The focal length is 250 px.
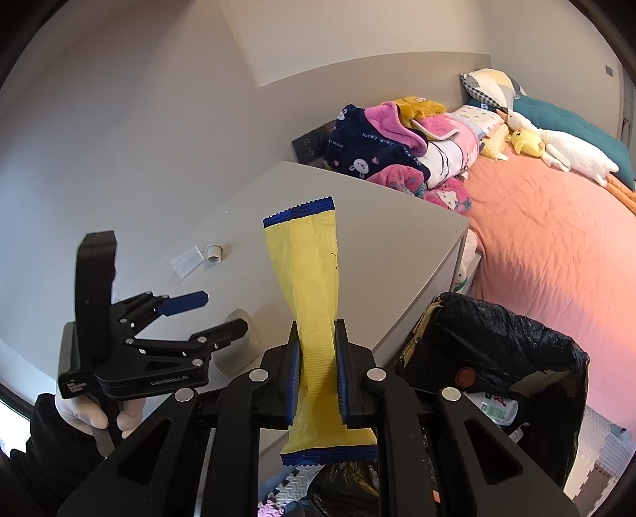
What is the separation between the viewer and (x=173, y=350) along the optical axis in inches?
5.77

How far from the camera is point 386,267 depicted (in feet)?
0.984

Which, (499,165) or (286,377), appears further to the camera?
(499,165)

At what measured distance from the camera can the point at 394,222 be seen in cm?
34.5

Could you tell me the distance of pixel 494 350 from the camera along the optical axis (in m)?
0.324

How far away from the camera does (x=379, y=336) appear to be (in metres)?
0.247

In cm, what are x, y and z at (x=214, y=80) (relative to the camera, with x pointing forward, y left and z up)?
(38.6, 23.1, 41.5)

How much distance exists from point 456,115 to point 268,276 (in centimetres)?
134.9

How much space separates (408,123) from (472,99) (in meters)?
1.166

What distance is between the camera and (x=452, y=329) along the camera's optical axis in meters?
0.367

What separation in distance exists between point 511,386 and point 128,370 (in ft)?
1.984

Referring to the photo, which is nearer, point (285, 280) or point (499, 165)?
point (285, 280)

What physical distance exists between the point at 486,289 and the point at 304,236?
766 millimetres

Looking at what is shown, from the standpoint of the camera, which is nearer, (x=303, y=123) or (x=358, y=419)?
(x=358, y=419)

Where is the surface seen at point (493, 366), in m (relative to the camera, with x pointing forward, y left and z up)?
(0.354, -0.338, -0.192)

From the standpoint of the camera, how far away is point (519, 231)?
1.874 ft

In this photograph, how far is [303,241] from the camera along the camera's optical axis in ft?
0.450
